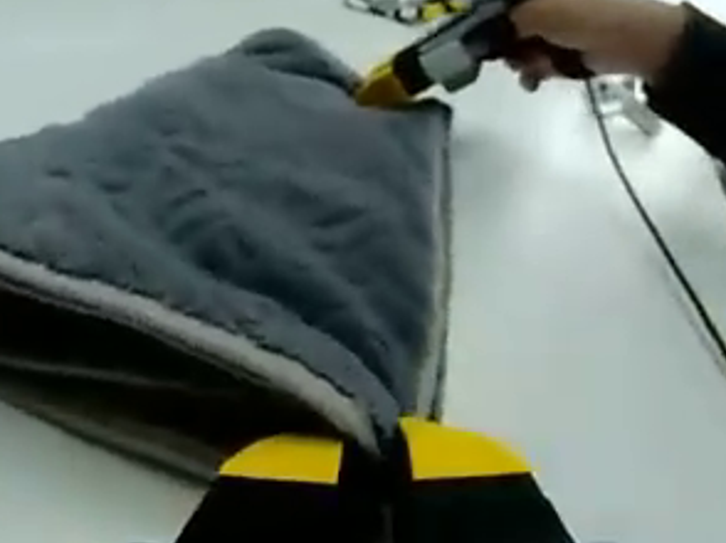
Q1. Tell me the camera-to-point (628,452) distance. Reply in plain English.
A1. About 15.5 cm.

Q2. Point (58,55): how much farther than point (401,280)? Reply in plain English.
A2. Point (58,55) sits 18.0 cm further back.

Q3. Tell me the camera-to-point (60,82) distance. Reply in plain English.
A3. I'd estimate 30.3 cm.

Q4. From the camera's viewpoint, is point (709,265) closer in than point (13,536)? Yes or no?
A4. no

